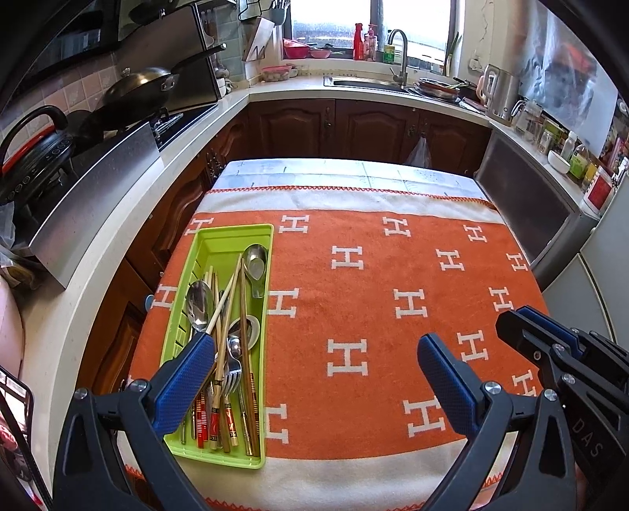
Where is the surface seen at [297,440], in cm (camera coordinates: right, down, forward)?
(-1.6, 17.9, 20.4)

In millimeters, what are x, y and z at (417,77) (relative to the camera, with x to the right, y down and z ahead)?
(627, -1138, 1020)

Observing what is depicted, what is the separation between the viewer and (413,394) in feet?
0.758

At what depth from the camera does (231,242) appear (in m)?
0.349

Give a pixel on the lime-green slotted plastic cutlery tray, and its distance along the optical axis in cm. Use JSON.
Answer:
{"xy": [220, 315], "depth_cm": 28.0}

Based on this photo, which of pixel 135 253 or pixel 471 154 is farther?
pixel 471 154

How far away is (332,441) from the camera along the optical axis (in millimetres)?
203

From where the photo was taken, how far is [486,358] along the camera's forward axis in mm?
247

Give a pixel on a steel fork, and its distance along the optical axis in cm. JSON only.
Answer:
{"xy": [234, 372], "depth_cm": 22.4}

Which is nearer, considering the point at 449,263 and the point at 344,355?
the point at 344,355

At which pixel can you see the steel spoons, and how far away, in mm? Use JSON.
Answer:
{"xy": [201, 305], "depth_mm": 274}

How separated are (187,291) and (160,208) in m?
0.229

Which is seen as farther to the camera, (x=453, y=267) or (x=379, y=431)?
(x=453, y=267)

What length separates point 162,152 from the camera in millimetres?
429

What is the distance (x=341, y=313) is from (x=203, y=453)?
23.9 cm

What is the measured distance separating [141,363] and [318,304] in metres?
0.256

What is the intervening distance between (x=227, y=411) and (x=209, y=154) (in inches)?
24.49

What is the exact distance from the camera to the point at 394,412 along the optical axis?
0.220m

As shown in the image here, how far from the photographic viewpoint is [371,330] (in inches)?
11.18

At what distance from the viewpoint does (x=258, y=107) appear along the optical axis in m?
0.820
